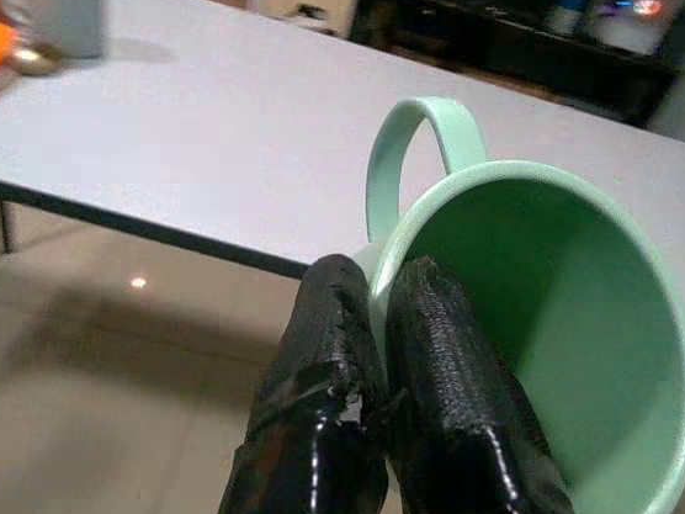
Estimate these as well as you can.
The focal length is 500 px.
**Question:** Camera-to-spot at x=33, y=123 range (millimeters)? Roughly is fine. Digits only.
**Answer:** 383

**Question:** Need depth of the spot at x=630, y=407 from the camera. Measure in millimeters. Roughly is fine. Digits only.
**Answer:** 106

**Question:** Is the gap between the camera and the pale green mug @ x=535, y=355 smaller than 100 mm? Reply YES or NO. If it isn't there, say missing.
**Answer:** NO

